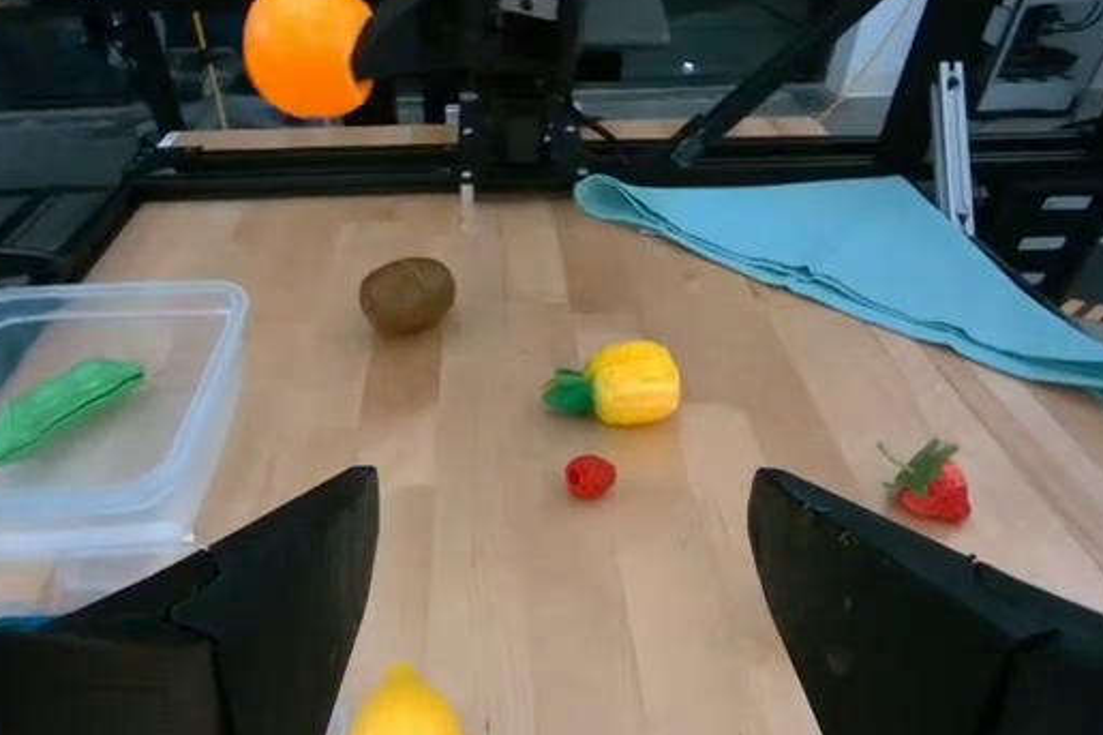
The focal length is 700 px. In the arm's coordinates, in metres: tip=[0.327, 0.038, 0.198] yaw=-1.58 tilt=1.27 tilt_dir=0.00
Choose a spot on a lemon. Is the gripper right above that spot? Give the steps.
Lemon: at (405, 725)
Spot straight below the gripper: below the image
Offset right in the image ≈ -0.048 m
Offset up in the image ≈ 0.042 m
Image right, in the arm's axes = (cos(yaw), sin(yaw)) = (cos(-1.58), sin(-1.58)) = (-0.009, -1.000)
Image up, in the arm's axes = (-sin(yaw), cos(yaw)) = (1.000, -0.009)
Move = offset right × image right + offset up × image up = -0.048 × (-0.009, -1.000) + 0.042 × (1.000, -0.009) = (0.042, 0.048) m
Goal = tip + move = (0.327, 0.038) + (0.042, 0.048) = (0.369, 0.086) m
Distance to move = √(0.042² + 0.048²) = 0.064 m
Lined up (within 0.02 m)? 0.064 ≥ 0.02, so no
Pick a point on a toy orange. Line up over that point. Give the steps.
Toy orange: at (288, 24)
Spot straight below the gripper: below the image
Offset right in the image ≈ -0.092 m
Offset up in the image ≈ 0.211 m
Image right, in the arm's axes = (cos(yaw), sin(yaw)) = (cos(-1.58), sin(-1.58)) = (-0.009, -1.000)
Image up, in the arm's axes = (-sin(yaw), cos(yaw)) = (1.000, -0.009)
Move = offset right × image right + offset up × image up = -0.092 × (-0.009, -1.000) + 0.211 × (1.000, -0.009) = (0.212, 0.090) m
Goal = tip + move = (0.327, 0.038) + (0.212, 0.090) = (0.539, 0.128) m
Distance to move = √(0.212² + 0.090²) = 0.230 m
Lined up before the move (within 0.02 m)? 0.230 ≥ 0.02, so no
